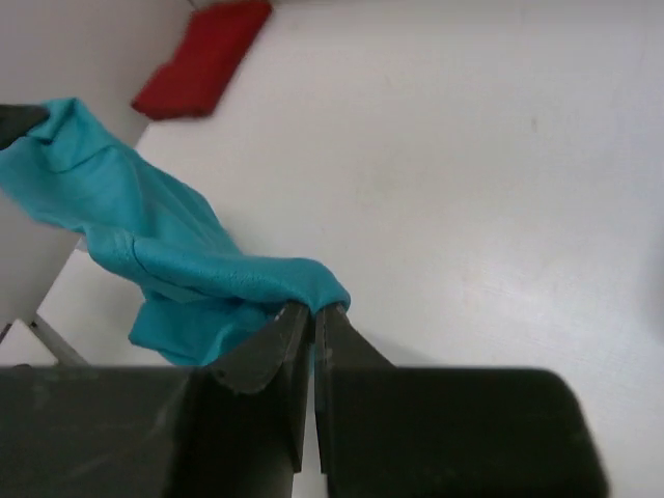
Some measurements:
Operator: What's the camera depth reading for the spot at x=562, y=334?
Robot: 31.9 cm
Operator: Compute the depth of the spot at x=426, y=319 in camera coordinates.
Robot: 37.7 cm
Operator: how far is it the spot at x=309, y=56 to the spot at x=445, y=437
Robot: 64.4 cm
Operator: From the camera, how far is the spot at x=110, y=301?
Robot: 63.2 cm
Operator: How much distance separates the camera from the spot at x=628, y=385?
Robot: 28.9 cm
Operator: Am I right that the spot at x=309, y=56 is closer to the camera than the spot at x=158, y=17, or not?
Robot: Yes
